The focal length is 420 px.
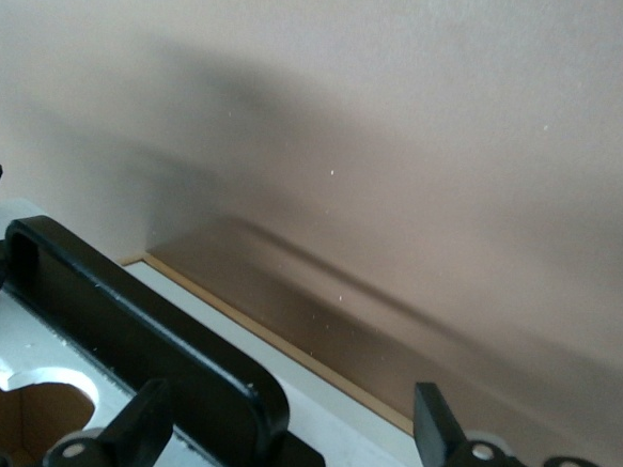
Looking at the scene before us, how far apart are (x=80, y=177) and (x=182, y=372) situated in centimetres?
33.0

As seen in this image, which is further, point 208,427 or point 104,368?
point 104,368

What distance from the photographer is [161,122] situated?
349mm

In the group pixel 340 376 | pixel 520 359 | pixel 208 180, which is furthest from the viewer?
pixel 208 180

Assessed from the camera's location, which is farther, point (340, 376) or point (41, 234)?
point (340, 376)

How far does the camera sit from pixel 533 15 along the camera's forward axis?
20.0 cm

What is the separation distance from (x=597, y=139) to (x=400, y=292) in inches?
5.50

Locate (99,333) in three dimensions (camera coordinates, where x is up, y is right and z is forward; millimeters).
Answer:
(-47, -98, 192)

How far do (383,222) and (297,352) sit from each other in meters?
0.131

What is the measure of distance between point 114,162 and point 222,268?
0.151 meters

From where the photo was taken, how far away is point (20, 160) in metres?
0.481

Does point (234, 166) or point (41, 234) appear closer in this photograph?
point (41, 234)

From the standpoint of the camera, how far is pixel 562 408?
0.236m

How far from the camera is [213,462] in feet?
0.530

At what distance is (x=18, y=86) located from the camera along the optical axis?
446 millimetres

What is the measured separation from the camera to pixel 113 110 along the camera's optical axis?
1.234ft

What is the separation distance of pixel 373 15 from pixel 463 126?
84 mm

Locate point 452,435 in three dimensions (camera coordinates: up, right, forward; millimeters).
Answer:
(-56, 39, 111)

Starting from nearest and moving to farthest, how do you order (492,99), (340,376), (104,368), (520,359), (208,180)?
(104,368) → (492,99) → (520,359) → (340,376) → (208,180)

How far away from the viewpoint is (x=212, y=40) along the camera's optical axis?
303 millimetres

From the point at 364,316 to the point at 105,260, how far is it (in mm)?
172

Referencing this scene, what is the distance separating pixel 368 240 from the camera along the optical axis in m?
0.275

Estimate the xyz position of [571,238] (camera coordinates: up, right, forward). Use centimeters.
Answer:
(-0.3, 13.8, 21.4)
